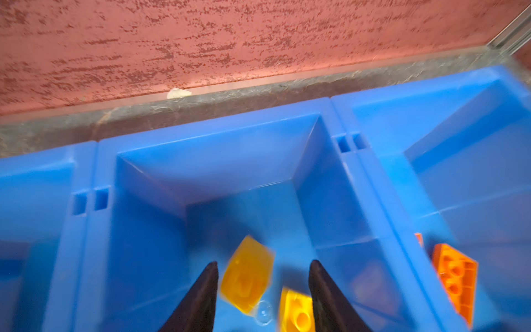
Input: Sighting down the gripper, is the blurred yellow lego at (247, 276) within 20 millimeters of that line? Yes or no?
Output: no
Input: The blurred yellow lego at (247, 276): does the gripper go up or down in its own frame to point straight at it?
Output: down
